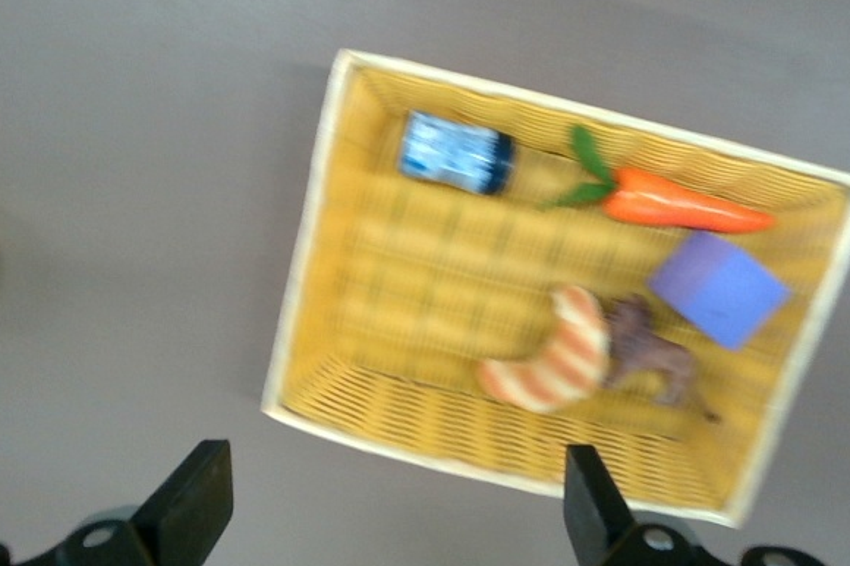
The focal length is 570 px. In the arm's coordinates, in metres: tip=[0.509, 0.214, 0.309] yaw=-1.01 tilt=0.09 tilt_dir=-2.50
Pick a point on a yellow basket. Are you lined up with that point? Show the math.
Yellow basket: at (419, 277)
Where the gripper would land: (421, 245)
Gap right in the picture ~ -0.003 m
Gap up in the picture ~ -0.027 m
Picture right, in the arm's axes = (cos(yaw), sin(yaw)) = (cos(-1.01), sin(-1.01)) = (0.532, -0.847)
Picture up, in the arm's axes = (-sin(yaw), cos(yaw)) = (0.847, 0.532)
Move = gap right * picture right + gap up * picture up = -0.003 * (0.532, -0.847) + (-0.027) * (0.847, 0.532) = (-0.024, -0.012) m
New position = tip + move = (0.509, 0.214) + (-0.024, -0.012) = (0.485, 0.202) m
Distance to move = sqrt((-0.024)**2 + (-0.012)**2) = 0.027 m
Lined up (within 0.02 m)? 0.027 >= 0.02, so no
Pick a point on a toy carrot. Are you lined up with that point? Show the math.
Toy carrot: at (641, 197)
Where the gripper would land: (421, 245)
Gap right in the picture ~ 0.165 m
Gap up in the picture ~ 0.041 m
Picture right, in the arm's axes = (cos(yaw), sin(yaw)) = (cos(-1.01), sin(-1.01)) = (0.532, -0.847)
Picture up, in the arm's axes = (-sin(yaw), cos(yaw)) = (0.847, 0.532)
Move = gap right * picture right + gap up * picture up = 0.165 * (0.532, -0.847) + 0.041 * (0.847, 0.532) = (0.123, -0.118) m
New position = tip + move = (0.509, 0.214) + (0.123, -0.118) = (0.632, 0.096) m
Distance to move = sqrt(0.123**2 + (-0.118)**2) = 0.170 m
Lined up (within 0.02 m)? 0.170 >= 0.02, so no
